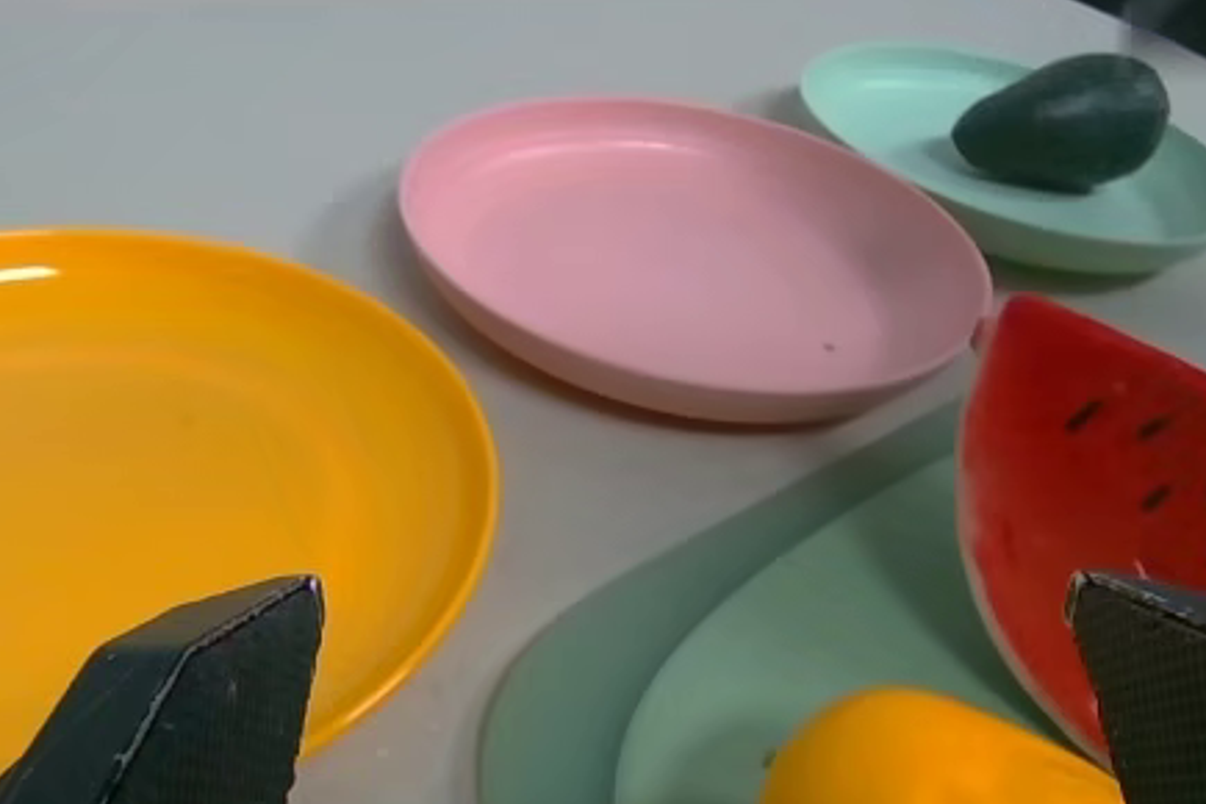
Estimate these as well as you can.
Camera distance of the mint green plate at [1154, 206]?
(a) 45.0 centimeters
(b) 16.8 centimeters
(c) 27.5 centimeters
(a)

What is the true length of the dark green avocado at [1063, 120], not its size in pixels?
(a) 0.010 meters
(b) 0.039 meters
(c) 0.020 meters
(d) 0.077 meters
(d)

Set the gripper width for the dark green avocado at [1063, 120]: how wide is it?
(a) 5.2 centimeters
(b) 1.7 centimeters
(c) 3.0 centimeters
(a)

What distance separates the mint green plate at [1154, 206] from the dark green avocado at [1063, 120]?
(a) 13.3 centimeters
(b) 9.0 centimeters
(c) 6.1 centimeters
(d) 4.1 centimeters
(c)

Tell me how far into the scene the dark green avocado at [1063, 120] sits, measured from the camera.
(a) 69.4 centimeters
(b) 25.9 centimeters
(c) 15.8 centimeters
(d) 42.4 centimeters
(d)

